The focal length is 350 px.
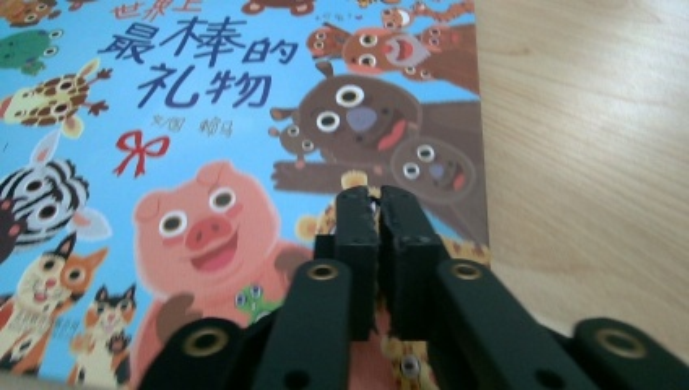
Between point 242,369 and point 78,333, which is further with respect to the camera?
point 78,333

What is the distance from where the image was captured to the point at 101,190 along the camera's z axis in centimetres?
13.1

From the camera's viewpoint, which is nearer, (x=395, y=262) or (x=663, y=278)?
(x=395, y=262)

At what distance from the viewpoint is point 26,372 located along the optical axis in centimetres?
10.0

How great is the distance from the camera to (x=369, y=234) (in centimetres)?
7.5

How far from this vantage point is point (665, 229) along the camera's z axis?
0.430ft

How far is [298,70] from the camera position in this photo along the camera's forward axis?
6.21 inches

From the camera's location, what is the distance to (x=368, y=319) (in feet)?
0.242

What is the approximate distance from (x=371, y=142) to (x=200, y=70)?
0.293 ft

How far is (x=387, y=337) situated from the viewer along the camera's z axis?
9.2 cm

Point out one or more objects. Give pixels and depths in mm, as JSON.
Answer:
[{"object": "blue animal-cover book", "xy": [202, 122], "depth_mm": 145}]

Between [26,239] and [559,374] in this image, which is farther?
[26,239]

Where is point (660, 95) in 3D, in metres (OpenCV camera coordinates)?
(0.149, -0.047, 0.165)

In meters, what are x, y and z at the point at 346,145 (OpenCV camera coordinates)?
(0.001, -0.019, 0.134)

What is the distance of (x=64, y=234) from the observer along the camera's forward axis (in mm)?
122

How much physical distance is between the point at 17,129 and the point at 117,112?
4.3 centimetres

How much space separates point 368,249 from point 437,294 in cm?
1.6

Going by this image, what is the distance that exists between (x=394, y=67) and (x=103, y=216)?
129 millimetres
